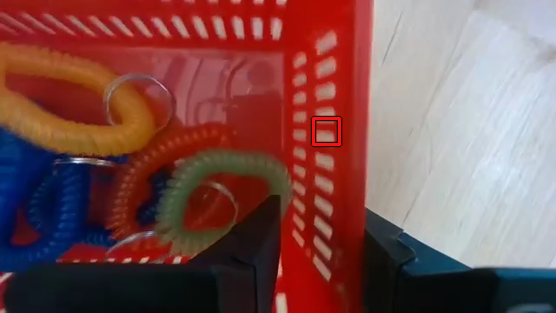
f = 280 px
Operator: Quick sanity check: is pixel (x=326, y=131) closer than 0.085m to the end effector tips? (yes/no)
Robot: yes
